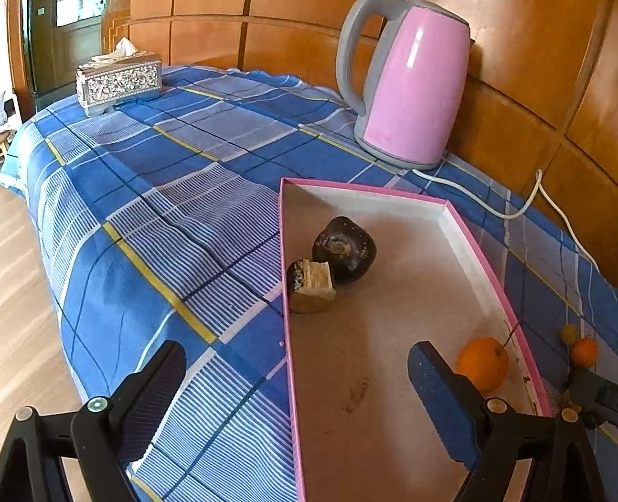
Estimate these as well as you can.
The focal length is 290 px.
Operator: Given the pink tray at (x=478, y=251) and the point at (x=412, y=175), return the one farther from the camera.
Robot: The point at (x=412, y=175).
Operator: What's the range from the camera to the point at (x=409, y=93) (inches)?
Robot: 12.8 inches.
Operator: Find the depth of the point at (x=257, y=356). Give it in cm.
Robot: 17.3 centimeters.
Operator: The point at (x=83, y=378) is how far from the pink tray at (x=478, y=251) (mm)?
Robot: 399 millimeters.
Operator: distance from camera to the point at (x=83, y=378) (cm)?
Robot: 19.7 centimeters.
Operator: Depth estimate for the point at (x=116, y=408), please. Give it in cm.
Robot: 6.0 centimeters.
